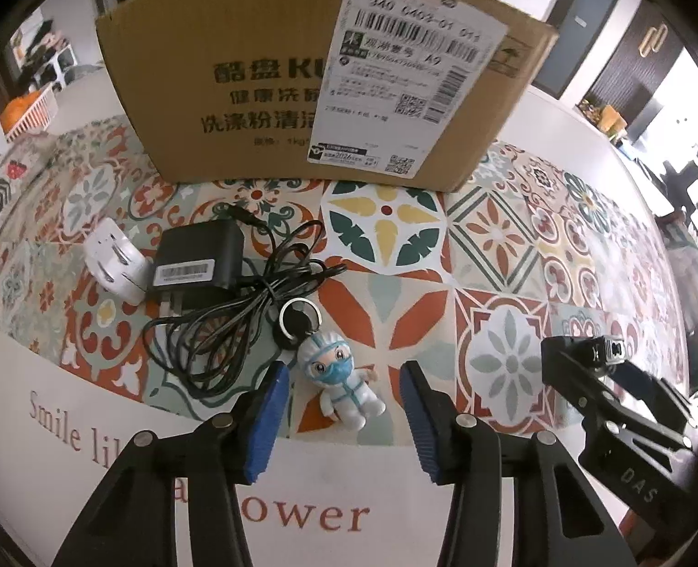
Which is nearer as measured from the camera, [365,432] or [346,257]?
[365,432]

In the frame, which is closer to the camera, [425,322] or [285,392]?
[285,392]

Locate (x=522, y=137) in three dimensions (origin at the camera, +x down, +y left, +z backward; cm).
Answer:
(-19.1, -22.2, -27.5)

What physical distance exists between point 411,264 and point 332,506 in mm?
154

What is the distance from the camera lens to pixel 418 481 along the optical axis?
0.417ft

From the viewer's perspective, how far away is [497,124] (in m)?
0.134

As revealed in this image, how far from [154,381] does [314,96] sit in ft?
0.601

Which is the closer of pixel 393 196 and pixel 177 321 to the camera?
pixel 177 321

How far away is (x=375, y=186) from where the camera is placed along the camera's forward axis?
0.199 meters

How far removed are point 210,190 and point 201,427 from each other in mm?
171

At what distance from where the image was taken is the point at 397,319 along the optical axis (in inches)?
6.40

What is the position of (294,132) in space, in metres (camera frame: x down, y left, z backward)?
(-0.090, 0.032, -0.148)

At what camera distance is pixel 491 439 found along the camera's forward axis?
0.211 ft

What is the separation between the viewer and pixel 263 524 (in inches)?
4.23

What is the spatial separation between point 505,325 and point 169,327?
0.709 ft

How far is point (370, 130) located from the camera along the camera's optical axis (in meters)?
0.148

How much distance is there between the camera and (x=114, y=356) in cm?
13.0

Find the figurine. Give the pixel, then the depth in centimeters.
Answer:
(343,385), 12.5 centimeters
